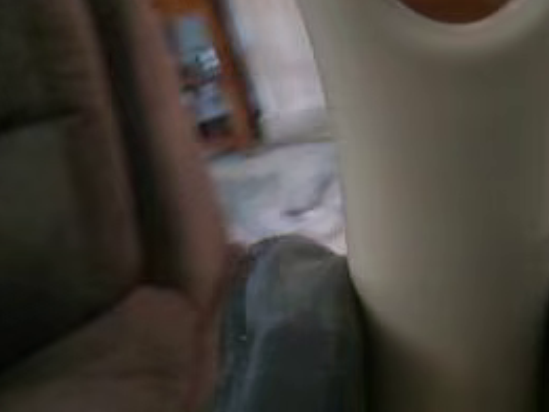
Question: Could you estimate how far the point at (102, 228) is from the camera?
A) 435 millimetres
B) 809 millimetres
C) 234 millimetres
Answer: B

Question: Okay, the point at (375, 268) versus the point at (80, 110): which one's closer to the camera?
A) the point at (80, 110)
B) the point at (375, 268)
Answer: B

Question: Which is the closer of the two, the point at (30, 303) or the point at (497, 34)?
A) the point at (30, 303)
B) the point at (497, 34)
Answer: B

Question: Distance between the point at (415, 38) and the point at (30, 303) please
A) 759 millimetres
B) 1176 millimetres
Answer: A

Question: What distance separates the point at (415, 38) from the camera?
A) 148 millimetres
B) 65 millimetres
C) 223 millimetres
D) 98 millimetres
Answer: B

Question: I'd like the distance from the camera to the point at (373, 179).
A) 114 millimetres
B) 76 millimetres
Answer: B

